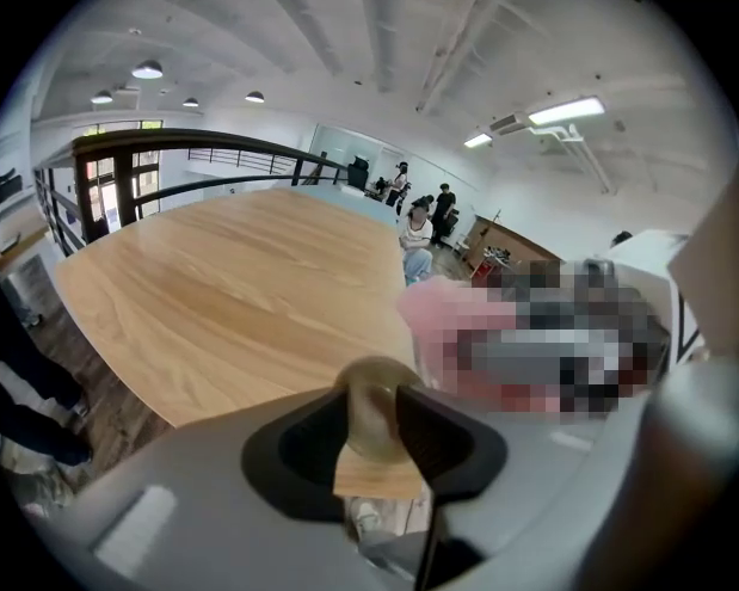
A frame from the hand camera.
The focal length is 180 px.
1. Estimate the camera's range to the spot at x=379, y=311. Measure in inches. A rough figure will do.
roughly 14 in
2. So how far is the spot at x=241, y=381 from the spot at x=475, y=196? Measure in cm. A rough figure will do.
roughly 661 cm
